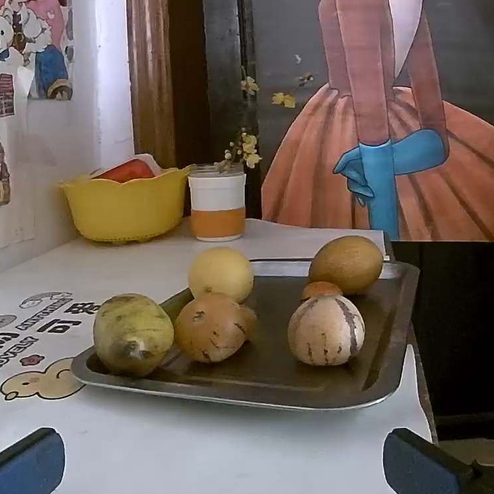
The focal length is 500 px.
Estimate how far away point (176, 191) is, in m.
0.706
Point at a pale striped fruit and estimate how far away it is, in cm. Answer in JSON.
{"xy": [326, 331], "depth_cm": 29.0}
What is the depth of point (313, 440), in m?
0.242
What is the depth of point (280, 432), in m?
0.252
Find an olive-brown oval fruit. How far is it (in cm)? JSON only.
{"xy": [347, 264], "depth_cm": 41.3}
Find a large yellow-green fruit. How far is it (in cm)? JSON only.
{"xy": [133, 333], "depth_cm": 28.6}
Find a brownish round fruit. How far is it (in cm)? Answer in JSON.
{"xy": [211, 327], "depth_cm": 31.5}
